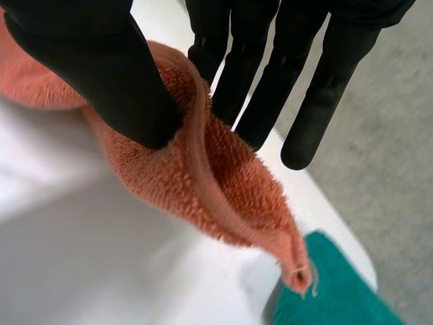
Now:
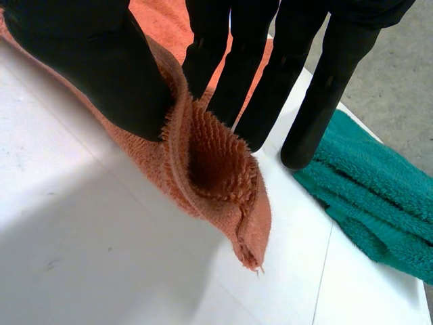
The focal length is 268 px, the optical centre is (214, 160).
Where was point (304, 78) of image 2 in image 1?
[298, 181]
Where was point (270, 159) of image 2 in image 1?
[255, 322]
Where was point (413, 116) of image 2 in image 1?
[396, 233]
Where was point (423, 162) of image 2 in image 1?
[401, 278]
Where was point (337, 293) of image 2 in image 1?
out of view
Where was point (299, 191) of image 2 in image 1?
out of view
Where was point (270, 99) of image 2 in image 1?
moved
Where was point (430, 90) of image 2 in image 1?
[415, 214]
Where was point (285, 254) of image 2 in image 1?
out of view
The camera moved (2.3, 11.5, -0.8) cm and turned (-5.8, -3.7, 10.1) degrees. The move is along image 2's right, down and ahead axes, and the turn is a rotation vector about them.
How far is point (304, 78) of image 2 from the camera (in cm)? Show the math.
Match in image 1: (298, 181)
Lens distortion: small
Corrected for the turn = (298, 181) rotated by (5.8, 3.7, -10.1) degrees = (317, 137)
Parallax in y = 137 - 78 = 59 px
Pixels from centre = 137 - 160 = -23 px
Depth = (focal length * move down - pixels from centre * move ahead) / parallax = (268 * 11.5 - (-23) * (-0.8)) / 59 = (3082 - 18.4) / 59 = 3063.6 / 59 = 51.9 cm
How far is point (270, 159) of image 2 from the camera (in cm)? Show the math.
Match in image 1: (255, 322)
Lens distortion: small
Corrected for the turn = (255, 322) rotated by (5.8, 3.7, -10.1) degrees = (295, 279)
Parallax in y = 279 - 159 = 120 px
Pixels from centre = 279 - 160 = 119 px
Depth = (focal length * move down - pixels from centre * move ahead) / parallax = (268 * 11.5 - 119 * (-0.8)) / 120 = (3082 - (-95.2)) / 120 = 3177.2 / 120 = 26.5 cm
